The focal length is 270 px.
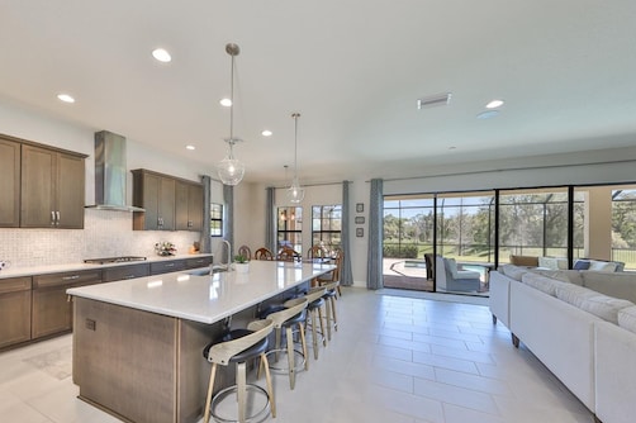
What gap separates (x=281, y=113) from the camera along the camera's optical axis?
3.48m

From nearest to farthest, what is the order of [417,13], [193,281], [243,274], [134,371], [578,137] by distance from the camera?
[134,371], [417,13], [193,281], [243,274], [578,137]

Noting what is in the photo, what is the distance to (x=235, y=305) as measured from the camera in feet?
5.44

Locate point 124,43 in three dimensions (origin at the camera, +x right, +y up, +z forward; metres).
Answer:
(-1.55, 1.33, 2.07)

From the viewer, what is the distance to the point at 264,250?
5.78 metres

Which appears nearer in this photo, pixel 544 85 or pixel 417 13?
pixel 417 13

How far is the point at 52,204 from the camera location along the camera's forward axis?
307 cm

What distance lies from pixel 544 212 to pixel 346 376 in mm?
5746

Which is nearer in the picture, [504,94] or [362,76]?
[362,76]

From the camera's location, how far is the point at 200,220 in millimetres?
5603

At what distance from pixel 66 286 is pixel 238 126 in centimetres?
300

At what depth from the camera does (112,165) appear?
12.6 feet

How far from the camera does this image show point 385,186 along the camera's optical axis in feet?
22.2

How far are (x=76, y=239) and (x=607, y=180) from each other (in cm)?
875

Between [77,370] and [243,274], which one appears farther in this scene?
[243,274]

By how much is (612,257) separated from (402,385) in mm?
6528

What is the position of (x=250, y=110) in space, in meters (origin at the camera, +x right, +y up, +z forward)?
(-0.87, 1.22, 3.36)

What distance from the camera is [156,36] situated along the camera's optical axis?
6.65 ft

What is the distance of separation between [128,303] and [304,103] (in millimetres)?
2676

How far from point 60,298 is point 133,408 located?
223cm

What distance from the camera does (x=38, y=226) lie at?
9.48 feet

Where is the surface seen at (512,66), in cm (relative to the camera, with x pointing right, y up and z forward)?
(166, 126, 275)

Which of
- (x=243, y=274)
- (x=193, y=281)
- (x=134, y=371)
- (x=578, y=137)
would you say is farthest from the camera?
(x=578, y=137)
